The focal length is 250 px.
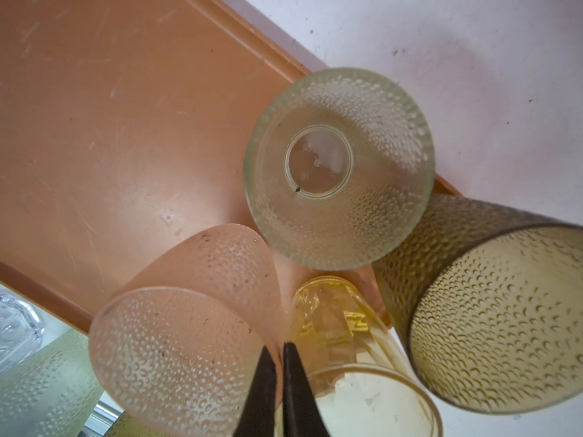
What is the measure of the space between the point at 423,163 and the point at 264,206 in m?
0.07

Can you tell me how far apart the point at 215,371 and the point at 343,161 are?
134 mm

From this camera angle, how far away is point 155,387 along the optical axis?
10.0cm

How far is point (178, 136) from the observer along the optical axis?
16.8 centimetres

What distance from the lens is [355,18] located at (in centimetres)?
15.0

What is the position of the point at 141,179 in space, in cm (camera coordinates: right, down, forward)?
(-11.3, -2.7, 17.8)

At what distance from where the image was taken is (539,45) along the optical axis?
153 millimetres

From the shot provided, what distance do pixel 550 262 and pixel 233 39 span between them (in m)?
0.20

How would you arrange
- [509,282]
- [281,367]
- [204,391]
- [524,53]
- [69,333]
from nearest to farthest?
[281,367]
[204,391]
[509,282]
[524,53]
[69,333]

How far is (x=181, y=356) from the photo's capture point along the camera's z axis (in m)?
0.11

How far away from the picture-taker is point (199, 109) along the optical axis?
0.16m

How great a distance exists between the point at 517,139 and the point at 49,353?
0.38 metres

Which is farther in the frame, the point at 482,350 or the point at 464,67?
the point at 464,67

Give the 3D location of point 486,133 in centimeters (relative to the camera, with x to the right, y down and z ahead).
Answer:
(12.6, -5.2, 16.7)

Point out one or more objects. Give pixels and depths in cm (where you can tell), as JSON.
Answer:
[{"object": "pink dimpled glass", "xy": [174, 351]}, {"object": "pale-green dimpled glass", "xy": [339, 166]}, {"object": "tray", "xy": [53, 132], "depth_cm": 16.9}, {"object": "olive-brown dimpled glass", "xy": [507, 314]}]

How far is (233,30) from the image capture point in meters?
0.15

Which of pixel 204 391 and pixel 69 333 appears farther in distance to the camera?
pixel 69 333

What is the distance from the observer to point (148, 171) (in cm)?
17.6
